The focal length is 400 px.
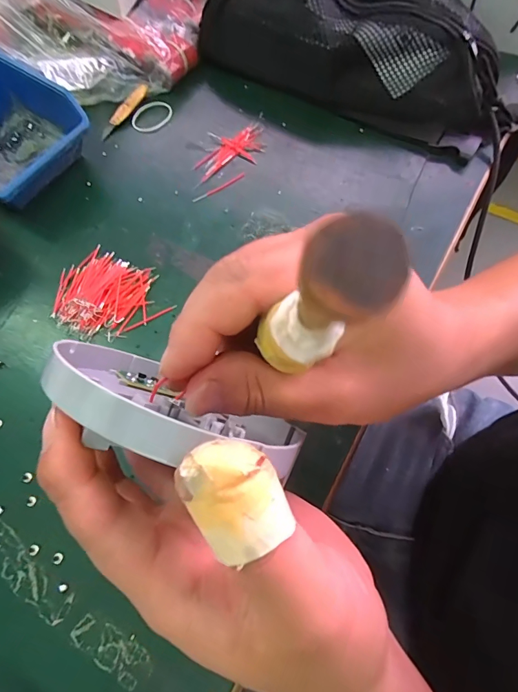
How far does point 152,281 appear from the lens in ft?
1.08

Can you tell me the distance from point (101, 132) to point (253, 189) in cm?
17.3

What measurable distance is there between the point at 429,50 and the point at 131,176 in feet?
0.94

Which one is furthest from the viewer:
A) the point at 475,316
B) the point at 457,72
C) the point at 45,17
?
the point at 45,17

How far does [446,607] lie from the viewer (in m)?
0.28

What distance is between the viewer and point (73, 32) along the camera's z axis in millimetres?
396

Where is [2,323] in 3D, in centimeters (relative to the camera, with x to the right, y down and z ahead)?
(-20.9, -1.8, 32.3)

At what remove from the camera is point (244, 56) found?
1.287ft

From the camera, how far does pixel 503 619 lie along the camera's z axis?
10.15 inches

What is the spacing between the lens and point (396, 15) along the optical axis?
0.34 metres

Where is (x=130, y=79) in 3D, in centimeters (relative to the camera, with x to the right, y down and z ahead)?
(-13.2, -27.3, 40.8)

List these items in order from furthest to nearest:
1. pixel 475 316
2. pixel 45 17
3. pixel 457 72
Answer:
pixel 45 17, pixel 457 72, pixel 475 316

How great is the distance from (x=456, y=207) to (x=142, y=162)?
29.2 cm

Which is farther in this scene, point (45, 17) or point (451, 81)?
point (45, 17)

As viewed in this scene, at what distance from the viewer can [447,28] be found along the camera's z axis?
0.34 meters

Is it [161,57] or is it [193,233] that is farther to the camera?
[161,57]

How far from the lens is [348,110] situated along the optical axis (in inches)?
15.00

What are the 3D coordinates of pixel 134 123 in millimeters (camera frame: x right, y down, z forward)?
(-126, -224, 400)

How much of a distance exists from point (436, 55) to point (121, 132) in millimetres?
297

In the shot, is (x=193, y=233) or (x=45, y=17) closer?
(x=193, y=233)

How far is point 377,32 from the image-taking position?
343mm

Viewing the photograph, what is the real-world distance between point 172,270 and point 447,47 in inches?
11.90

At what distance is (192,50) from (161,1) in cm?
7.4
